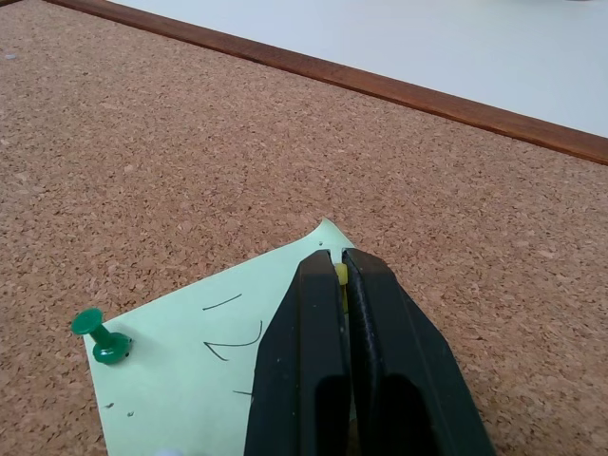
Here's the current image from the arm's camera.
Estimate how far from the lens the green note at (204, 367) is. around 8.9 centimetres
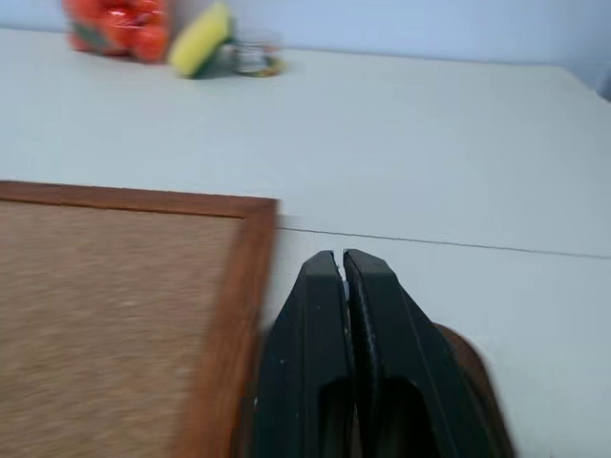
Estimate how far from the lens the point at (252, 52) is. around 41.4 centimetres
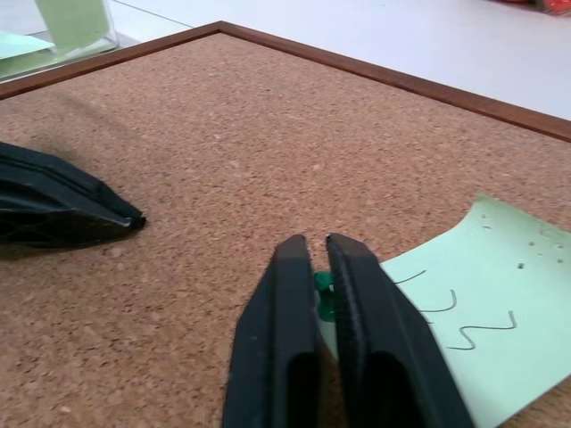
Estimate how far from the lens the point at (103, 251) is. around 11.7 centimetres
